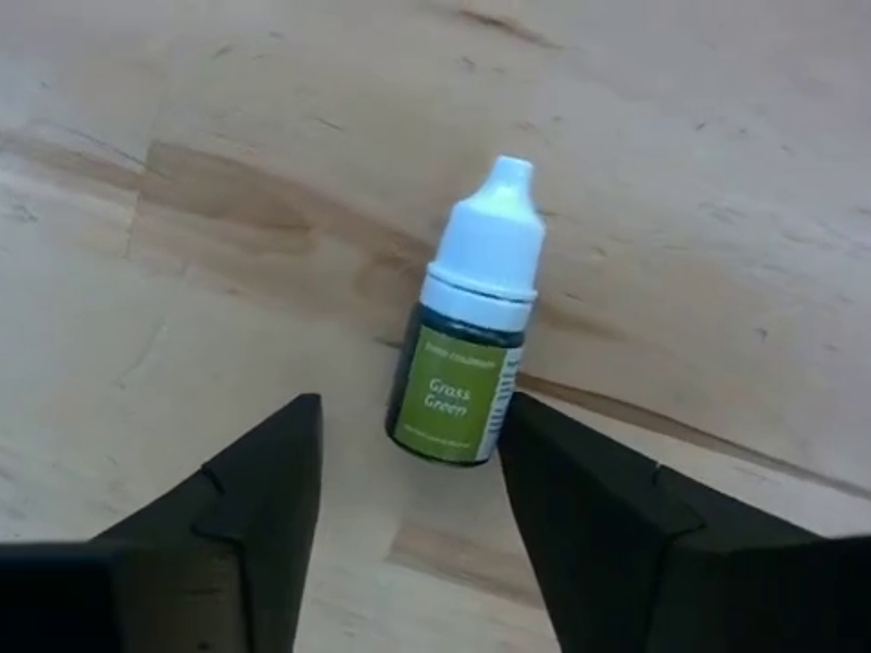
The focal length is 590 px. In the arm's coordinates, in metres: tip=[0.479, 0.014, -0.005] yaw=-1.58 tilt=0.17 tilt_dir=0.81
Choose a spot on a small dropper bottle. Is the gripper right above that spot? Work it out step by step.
Small dropper bottle: at (461, 354)
Going straight down, the gripper lands at: (425, 423)
Error right in the image ≈ 0.005 m
Error up in the image ≈ 0.018 m
Image right, in the arm's axes = (cos(yaw), sin(yaw)) = (cos(-1.58), sin(-1.58)) = (-0.009, -1.000)
Image up, in the arm's axes = (-sin(yaw), cos(yaw)) = (1.000, -0.009)
Move = error right × image right + error up × image up = 0.005 × (-0.009, -1.000) + 0.018 × (1.000, -0.009) = (0.018, -0.005) m
New position = tip + move = (0.479, 0.014) + (0.018, -0.005) = (0.497, 0.009) m
Distance to move = √(0.018² + (-0.005)²) = 0.019 m
Lined up (within 0.02 m)? 0.019 < 0.02, so yes
